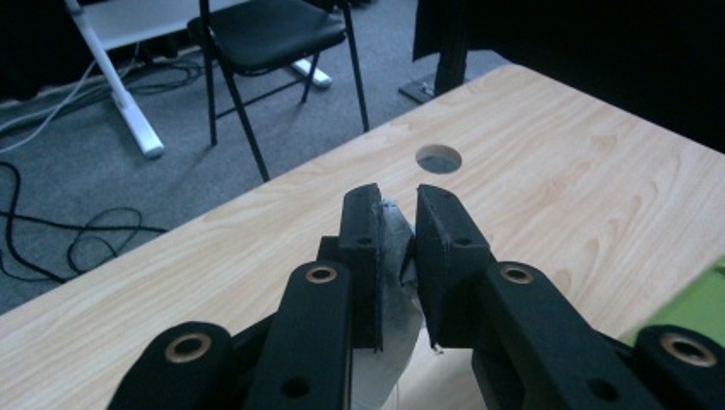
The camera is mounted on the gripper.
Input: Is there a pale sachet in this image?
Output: Yes.
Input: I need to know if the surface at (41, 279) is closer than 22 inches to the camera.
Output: No.
